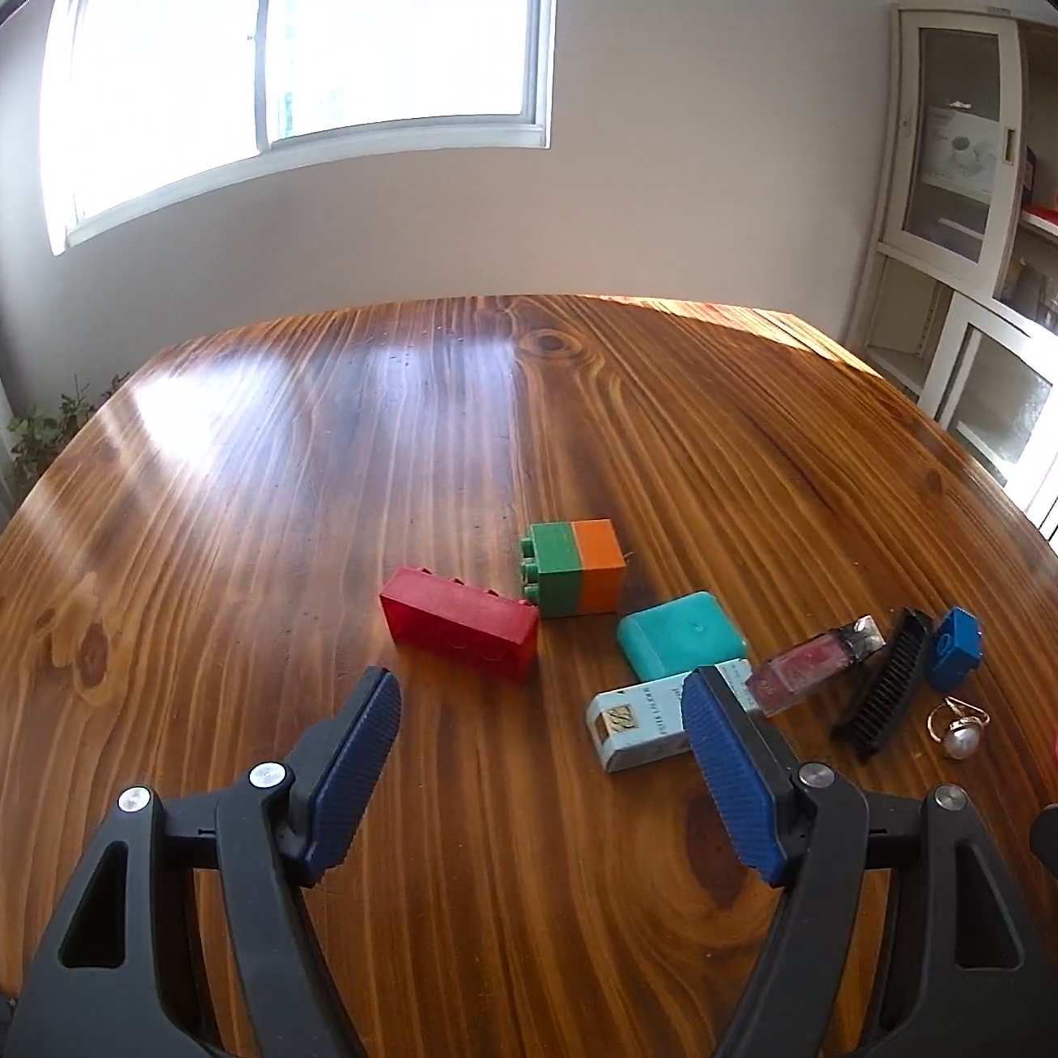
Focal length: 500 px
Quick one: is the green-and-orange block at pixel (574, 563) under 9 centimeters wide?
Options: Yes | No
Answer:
Yes
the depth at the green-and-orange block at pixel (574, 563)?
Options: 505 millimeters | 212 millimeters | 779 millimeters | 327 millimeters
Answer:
212 millimeters
